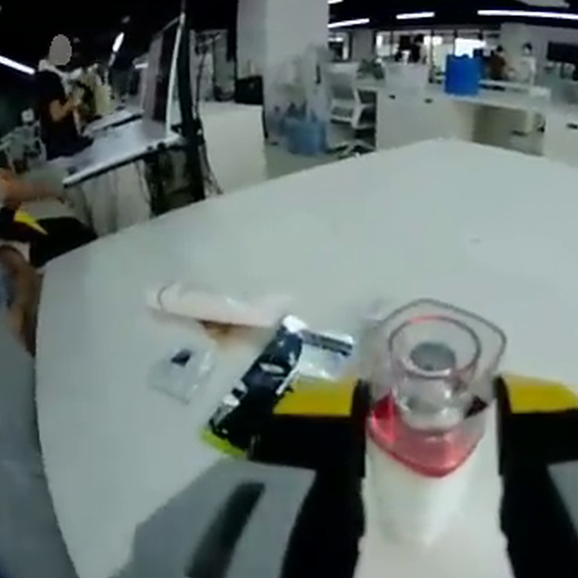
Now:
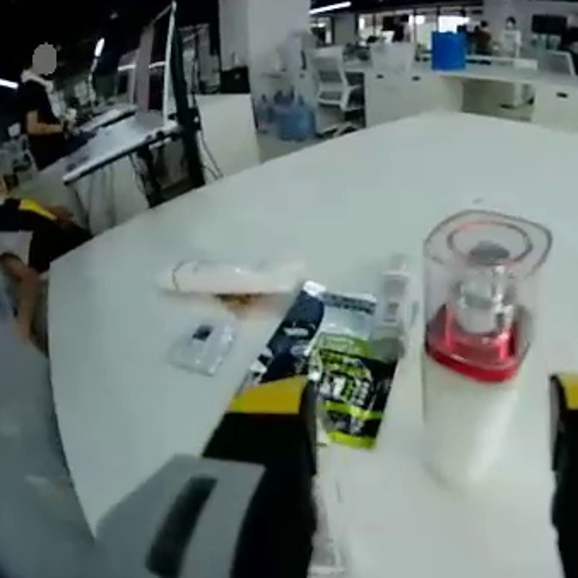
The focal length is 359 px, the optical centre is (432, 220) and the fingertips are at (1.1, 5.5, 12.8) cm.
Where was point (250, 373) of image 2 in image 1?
[223, 406]
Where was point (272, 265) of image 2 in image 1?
[256, 297]
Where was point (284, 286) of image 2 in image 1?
[265, 319]
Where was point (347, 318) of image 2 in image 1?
[324, 359]
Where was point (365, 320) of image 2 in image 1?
[340, 363]
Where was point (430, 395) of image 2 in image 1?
[378, 469]
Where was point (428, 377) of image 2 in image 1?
[375, 455]
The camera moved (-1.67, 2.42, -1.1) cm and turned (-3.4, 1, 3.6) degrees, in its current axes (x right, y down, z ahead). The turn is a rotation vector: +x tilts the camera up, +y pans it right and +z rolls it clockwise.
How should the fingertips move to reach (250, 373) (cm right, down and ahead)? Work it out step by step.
Same point in image 1: (223, 406)
Lens distortion: too large to triangulate
Estimated depth ≈ 24.1 cm
Right of the camera ≈ -14.5 cm
Down from the camera ≈ 12.3 cm
Offset = (right, down, depth) − fingertips = (-14.5, 12.3, 24.1) − (1.1, 5.5, 12.8) = (-15.6, 6.8, 11.3) cm
Is that point where the fingertips would close? no
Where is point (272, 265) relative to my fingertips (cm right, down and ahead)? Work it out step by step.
Same point in image 1: (256, 297)
Lens distortion: too large to triangulate
Estimated depth ≈ 33.3 cm
Right of the camera ≈ -16.0 cm
Down from the camera ≈ 4.6 cm
Offset = (right, down, depth) − fingertips = (-16.0, 4.6, 33.3) − (1.1, 5.5, 12.8) = (-17.1, -0.9, 20.5) cm
Is that point where the fingertips would close? no
